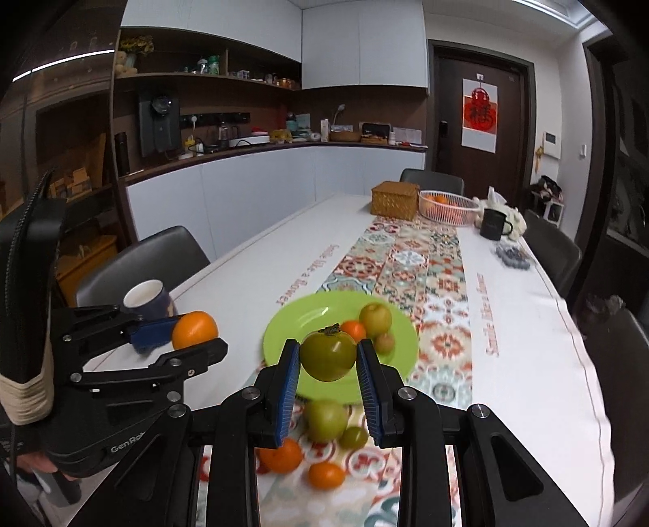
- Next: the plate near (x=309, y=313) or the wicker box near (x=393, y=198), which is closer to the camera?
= plate
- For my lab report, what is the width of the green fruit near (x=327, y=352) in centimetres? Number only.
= 2.6
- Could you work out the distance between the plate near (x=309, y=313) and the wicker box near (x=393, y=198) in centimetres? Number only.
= 60.1
